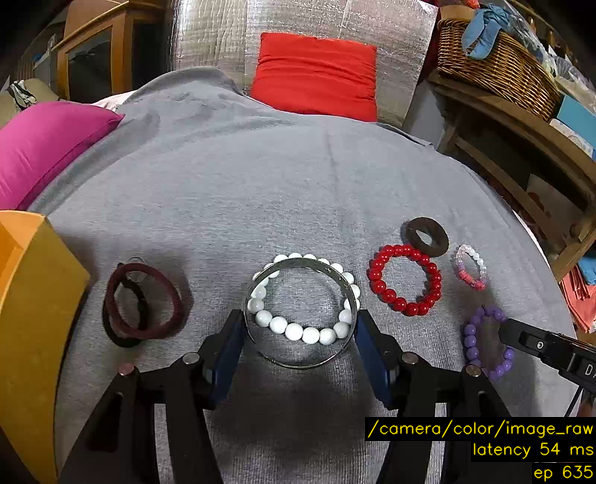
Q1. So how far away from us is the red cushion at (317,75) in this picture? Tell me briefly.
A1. Estimated at 533 mm.

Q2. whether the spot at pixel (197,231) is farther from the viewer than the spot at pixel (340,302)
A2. yep

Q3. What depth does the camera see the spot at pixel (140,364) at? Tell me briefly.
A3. The camera is 96 mm from the spot at pixel (140,364).

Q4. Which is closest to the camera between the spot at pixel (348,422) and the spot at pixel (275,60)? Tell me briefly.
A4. The spot at pixel (348,422), it seems.

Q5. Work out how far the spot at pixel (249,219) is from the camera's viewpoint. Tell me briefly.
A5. It's 178 mm away.

